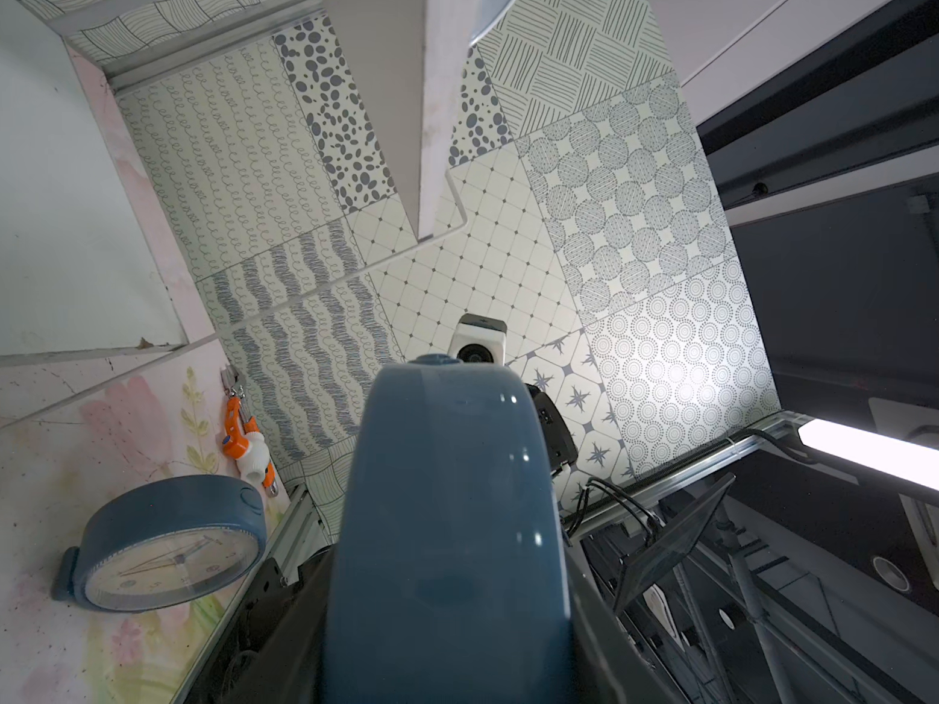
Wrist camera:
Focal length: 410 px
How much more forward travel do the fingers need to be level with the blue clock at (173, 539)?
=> approx. 0.131m
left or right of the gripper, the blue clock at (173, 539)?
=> left
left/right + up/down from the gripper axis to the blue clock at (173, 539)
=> 0.190m left / 0.162m down
